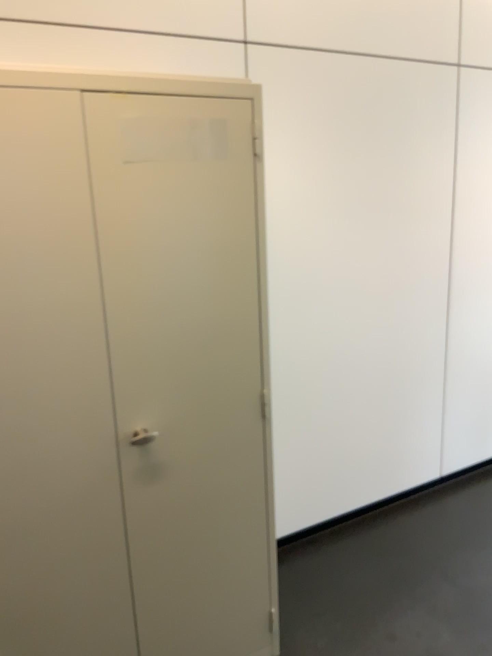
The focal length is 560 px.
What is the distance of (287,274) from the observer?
230 cm

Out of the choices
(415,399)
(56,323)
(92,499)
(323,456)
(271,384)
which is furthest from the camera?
(415,399)

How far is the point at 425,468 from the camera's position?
2.97 m

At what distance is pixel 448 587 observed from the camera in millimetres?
2264

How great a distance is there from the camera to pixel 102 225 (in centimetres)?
140

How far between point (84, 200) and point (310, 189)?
1.15 m

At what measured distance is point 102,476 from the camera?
5.00ft

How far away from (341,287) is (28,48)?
149cm

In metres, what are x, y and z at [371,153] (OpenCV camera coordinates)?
(0.55, -0.72, 2.41)

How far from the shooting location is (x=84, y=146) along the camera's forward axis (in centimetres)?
135

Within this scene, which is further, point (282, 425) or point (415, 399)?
point (415, 399)

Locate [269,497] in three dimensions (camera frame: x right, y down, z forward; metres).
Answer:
(0.08, 0.61, 1.92)

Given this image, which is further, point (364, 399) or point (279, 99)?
point (364, 399)

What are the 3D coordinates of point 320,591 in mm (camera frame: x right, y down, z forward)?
(307, 1103, 2258)

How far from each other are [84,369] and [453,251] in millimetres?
2013

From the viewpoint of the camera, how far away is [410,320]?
2.71m

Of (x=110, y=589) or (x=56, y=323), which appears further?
(x=110, y=589)

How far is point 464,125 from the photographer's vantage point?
8.67ft

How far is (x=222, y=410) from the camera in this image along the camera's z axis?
1.68 m

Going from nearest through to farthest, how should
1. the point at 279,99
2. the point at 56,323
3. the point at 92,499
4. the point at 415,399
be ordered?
the point at 56,323 → the point at 92,499 → the point at 279,99 → the point at 415,399

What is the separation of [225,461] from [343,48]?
1.69 metres

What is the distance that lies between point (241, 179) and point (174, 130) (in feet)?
0.77

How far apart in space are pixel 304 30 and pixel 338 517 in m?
2.17
